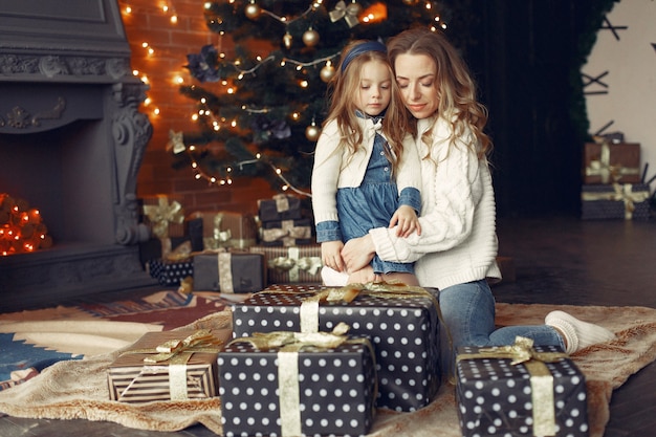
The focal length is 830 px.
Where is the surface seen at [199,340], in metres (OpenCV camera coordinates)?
(-0.39, 0.37, 2.55)

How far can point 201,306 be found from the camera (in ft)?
12.9

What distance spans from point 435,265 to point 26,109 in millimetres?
2374

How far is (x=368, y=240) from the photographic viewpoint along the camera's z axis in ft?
8.79

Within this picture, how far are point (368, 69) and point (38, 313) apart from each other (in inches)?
81.7

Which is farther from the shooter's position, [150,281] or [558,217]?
[558,217]

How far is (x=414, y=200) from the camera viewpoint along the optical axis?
273 cm

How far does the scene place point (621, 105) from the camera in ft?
22.6

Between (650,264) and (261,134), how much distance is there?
2215 mm

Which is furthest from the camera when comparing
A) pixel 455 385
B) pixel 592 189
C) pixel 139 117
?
pixel 592 189

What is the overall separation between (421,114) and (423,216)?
0.35m

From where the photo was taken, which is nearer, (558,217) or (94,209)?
(94,209)

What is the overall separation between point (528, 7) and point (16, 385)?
5489 millimetres

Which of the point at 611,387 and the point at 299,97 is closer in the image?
the point at 611,387

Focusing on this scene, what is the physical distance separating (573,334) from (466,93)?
0.86 meters

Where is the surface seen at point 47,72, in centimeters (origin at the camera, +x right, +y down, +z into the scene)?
(-137, -71, 406)

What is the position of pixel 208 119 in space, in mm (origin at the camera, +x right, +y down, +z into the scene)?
(-705, -579, 4898)

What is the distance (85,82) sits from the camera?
166 inches

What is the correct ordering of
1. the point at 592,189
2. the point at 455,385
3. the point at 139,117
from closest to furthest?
the point at 455,385, the point at 139,117, the point at 592,189

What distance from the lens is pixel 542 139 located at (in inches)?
280

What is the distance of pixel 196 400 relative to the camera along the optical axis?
2406 mm

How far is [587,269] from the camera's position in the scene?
4453 millimetres

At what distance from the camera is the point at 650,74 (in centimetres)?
668
